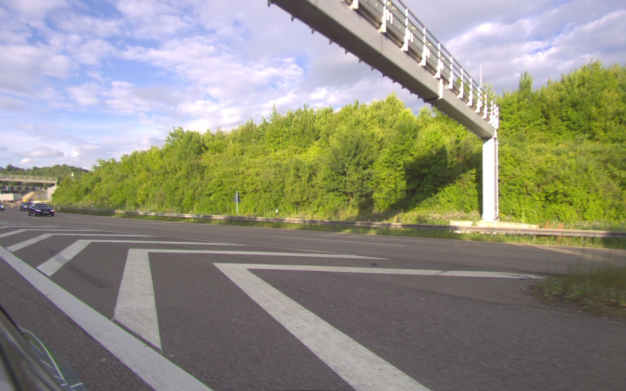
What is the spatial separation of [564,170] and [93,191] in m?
72.9

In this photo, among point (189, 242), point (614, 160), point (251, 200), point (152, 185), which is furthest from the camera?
point (152, 185)

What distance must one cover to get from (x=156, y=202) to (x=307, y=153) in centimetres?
2140

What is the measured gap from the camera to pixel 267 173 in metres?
34.9

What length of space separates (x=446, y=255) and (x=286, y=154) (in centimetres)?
3359

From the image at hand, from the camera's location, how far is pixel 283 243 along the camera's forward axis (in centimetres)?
1203

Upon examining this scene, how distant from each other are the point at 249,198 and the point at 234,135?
23527mm

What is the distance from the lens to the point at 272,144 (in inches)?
1804

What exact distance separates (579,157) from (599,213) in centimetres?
370

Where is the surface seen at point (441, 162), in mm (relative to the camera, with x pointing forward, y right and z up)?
(25303, 10405, 2418)

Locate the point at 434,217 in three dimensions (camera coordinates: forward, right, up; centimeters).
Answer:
(2357, 913, -165)

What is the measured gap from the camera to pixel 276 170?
3368cm

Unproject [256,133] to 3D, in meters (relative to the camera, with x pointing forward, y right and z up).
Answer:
(54.32, -8.70, 9.86)

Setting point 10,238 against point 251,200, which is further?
point 251,200

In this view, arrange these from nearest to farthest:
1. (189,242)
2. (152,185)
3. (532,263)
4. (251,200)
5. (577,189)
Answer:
1. (532,263)
2. (189,242)
3. (577,189)
4. (251,200)
5. (152,185)

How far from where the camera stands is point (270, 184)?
33427 millimetres

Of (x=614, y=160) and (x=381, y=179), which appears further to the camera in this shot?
(x=381, y=179)

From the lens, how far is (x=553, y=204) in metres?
20.9

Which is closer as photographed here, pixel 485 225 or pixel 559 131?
pixel 485 225

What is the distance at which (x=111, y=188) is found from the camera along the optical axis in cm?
6164

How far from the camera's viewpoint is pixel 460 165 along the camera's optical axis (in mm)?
26335

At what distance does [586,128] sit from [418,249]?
2768cm

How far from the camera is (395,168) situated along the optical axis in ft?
93.5
